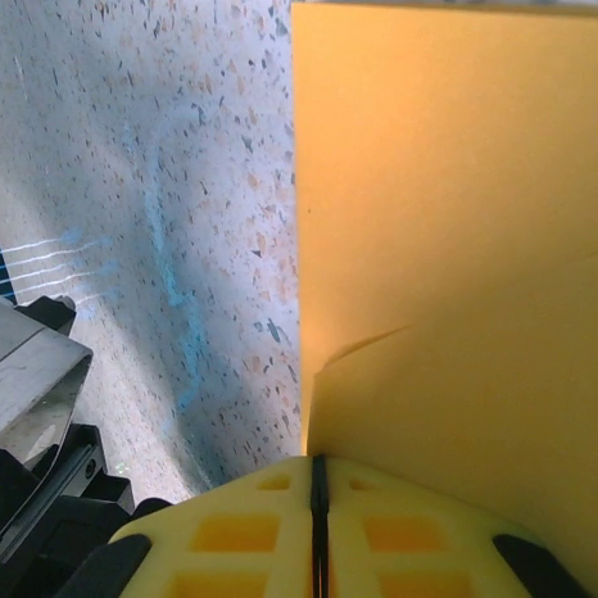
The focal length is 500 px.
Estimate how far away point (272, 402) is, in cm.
11.3
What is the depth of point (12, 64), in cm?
22.2
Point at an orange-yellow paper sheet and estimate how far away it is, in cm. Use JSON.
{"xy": [495, 155], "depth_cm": 5.2}
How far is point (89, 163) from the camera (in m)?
0.17
